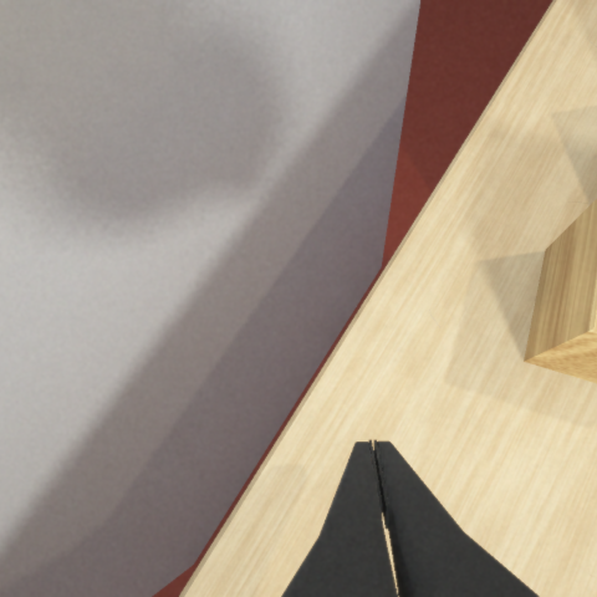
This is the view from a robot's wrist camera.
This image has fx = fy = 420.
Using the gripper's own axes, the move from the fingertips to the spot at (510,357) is 6.0 cm to the right, 1.2 cm up and 5.0 cm forward.
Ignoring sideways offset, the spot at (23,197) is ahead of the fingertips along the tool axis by 7.1 cm.
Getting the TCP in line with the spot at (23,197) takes 14.5 cm to the left and 7.7 cm up.
